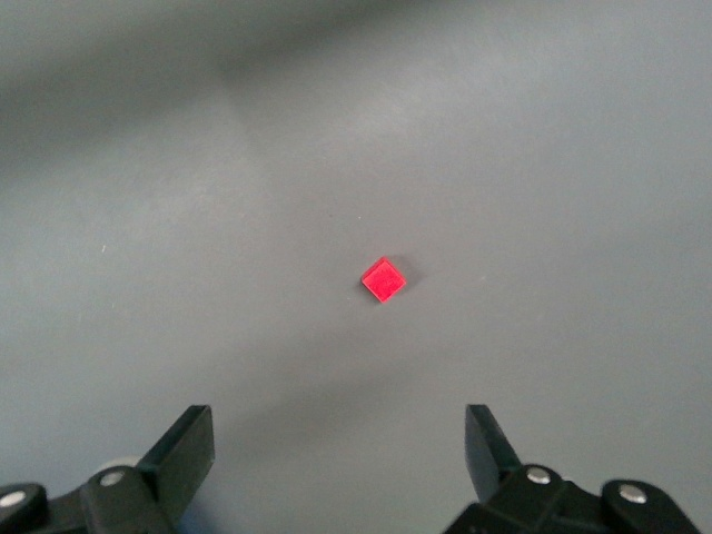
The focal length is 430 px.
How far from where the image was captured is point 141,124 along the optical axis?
1.584 feet

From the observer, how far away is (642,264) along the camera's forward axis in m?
0.511

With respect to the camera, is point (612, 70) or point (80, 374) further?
point (80, 374)

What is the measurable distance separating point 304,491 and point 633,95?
0.624 m

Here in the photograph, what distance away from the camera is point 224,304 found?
1.702 ft

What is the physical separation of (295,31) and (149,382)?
450 millimetres

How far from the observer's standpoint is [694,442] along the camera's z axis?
552 mm

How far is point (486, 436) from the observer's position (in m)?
0.125

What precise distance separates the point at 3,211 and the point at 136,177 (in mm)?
164

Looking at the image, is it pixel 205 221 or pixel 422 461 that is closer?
pixel 205 221

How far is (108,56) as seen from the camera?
0.470 meters

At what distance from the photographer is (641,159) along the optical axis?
0.490 m

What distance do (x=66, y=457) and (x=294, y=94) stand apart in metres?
0.542

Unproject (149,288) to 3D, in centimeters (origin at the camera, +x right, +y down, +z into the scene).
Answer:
(-25.2, 2.4, 51.5)

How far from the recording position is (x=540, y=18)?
46.5cm

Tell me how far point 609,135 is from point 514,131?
10.9cm

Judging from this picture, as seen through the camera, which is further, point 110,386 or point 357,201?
point 110,386

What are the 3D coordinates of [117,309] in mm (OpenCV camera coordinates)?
(-294, 50, 520)

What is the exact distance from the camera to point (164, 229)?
19.80 inches

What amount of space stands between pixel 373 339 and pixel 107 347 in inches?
12.94

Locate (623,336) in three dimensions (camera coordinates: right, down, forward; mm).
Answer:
(327, 84, 527)
